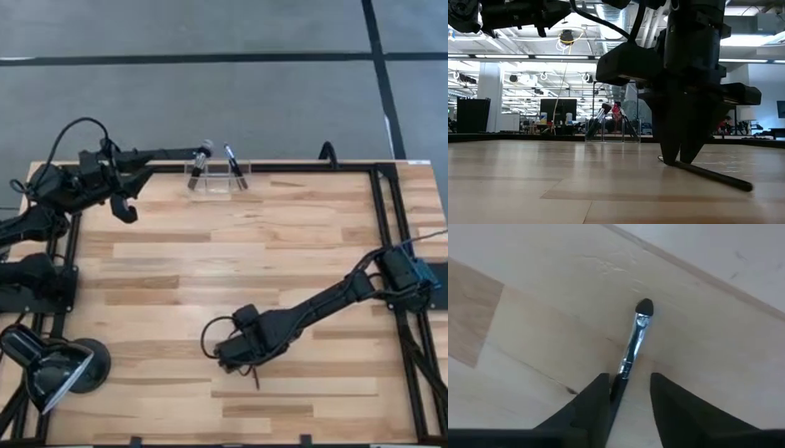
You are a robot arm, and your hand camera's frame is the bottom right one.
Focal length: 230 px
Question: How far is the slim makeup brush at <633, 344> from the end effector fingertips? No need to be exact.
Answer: Something like 2 cm.

